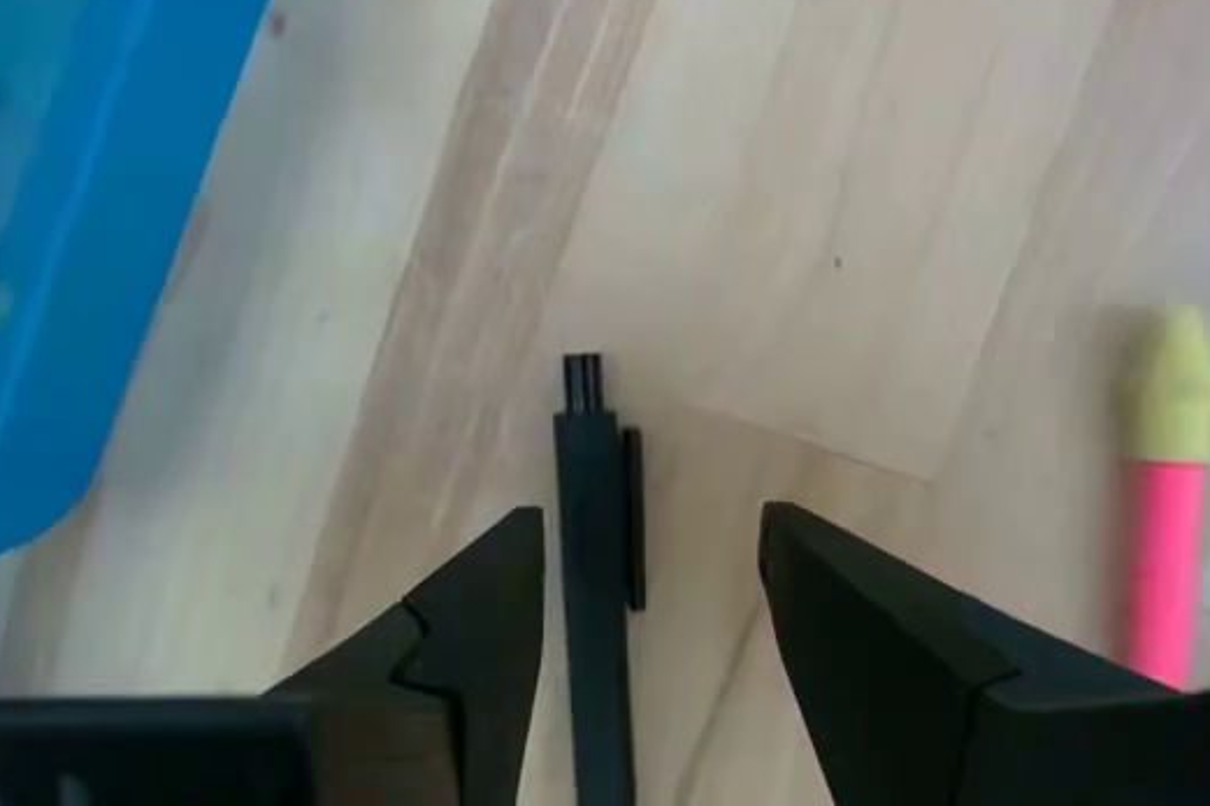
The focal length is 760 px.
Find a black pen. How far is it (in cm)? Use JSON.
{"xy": [591, 549], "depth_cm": 11.7}
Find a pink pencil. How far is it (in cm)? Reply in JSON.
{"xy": [1164, 516], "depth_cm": 11.5}
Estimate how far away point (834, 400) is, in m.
0.12
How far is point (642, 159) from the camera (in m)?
0.12
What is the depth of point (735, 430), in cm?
11.8
